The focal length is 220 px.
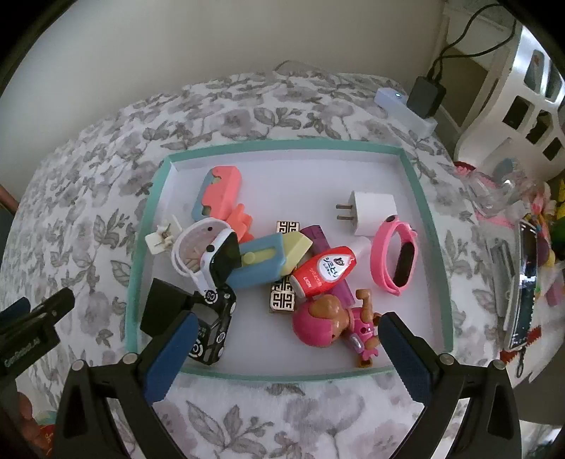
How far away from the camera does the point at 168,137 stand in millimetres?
282

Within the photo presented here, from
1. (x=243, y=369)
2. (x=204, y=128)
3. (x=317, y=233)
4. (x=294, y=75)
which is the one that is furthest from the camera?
(x=294, y=75)

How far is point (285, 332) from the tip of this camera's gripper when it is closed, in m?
0.059

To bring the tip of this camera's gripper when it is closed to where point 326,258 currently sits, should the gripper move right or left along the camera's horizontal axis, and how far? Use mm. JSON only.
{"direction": "right", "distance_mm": 30}

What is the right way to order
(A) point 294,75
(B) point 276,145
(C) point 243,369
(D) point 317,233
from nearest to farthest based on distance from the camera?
(C) point 243,369, (D) point 317,233, (B) point 276,145, (A) point 294,75

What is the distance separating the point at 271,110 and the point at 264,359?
1.097ft

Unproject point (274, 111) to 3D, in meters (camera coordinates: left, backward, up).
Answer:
(0.018, -0.291, 0.216)

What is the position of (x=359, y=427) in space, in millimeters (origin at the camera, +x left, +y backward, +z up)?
(-66, -140, -162)

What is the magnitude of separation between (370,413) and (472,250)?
224 millimetres

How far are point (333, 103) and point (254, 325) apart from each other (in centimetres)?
34.7

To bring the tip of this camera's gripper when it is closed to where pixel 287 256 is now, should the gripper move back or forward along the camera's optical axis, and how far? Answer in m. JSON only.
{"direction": "forward", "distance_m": 0.035}

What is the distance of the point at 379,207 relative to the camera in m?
0.188

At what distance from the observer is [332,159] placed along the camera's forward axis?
0.243 meters

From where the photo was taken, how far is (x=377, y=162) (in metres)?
0.242

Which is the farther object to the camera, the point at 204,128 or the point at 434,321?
the point at 204,128

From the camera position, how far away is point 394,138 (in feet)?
0.878

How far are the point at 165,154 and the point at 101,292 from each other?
21.3 cm

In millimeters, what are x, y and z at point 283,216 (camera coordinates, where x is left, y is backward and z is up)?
(3, -217, 33)

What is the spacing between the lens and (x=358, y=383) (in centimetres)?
15.7

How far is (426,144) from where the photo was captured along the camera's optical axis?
0.879 ft

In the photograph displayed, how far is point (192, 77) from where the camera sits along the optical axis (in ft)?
1.207

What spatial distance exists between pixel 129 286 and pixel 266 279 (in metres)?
0.134

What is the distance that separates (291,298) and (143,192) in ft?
0.792

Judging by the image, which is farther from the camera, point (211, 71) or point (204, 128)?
point (211, 71)

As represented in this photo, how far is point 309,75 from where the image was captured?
34.8 cm

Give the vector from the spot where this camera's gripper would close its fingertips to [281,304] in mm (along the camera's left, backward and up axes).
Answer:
(5, -40, -8)
